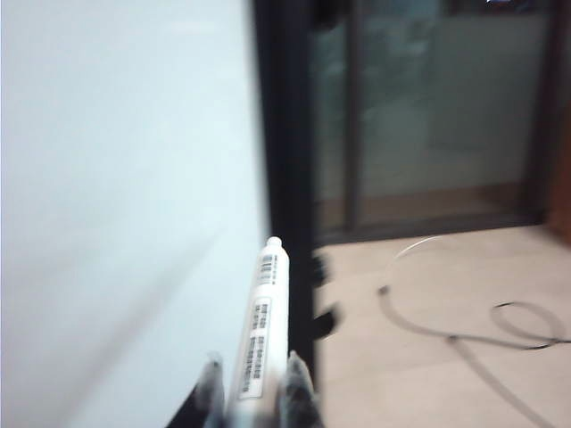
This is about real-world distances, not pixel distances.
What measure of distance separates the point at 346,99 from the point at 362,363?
44.33 inches

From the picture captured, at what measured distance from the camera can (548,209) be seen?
2329 mm

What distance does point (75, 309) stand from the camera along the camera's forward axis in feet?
0.968

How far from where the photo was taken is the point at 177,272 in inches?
11.62

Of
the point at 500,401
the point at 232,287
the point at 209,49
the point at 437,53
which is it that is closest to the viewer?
the point at 209,49

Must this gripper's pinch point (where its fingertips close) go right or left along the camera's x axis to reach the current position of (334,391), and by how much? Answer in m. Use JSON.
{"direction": "right", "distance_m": 0.149}

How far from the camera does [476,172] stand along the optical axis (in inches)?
85.30

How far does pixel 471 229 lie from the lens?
7.545 feet

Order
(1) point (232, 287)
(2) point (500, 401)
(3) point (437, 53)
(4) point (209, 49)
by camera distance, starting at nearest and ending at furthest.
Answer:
(4) point (209, 49) → (1) point (232, 287) → (2) point (500, 401) → (3) point (437, 53)

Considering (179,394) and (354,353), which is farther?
(354,353)

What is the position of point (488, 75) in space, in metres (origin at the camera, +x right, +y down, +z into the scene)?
(0.956, -0.664, 1.970)

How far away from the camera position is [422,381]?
1.349 m

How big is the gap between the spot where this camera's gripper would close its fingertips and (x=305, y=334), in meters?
0.227

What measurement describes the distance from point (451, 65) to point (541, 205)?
3.341 feet

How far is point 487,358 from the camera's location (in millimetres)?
1447

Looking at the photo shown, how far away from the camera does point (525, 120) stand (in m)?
2.105

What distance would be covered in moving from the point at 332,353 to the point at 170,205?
1316 mm

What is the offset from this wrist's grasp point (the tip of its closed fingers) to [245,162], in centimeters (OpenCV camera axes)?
(-2.1, -7.1, 17.5)

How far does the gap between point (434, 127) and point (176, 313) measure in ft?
6.397

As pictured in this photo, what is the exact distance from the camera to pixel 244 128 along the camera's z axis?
262mm

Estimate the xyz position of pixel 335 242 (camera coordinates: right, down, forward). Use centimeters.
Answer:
(23.5, 16.0, 214.4)

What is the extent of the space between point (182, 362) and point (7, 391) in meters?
0.135

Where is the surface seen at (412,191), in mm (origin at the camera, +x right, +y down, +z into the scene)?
(638, -112, 2123)

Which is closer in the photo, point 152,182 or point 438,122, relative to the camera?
point 152,182

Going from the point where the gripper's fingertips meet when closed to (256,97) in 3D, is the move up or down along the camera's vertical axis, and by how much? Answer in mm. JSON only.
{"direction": "up", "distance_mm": 109}

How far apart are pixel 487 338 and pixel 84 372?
5.130 feet

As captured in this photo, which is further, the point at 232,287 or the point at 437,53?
the point at 437,53
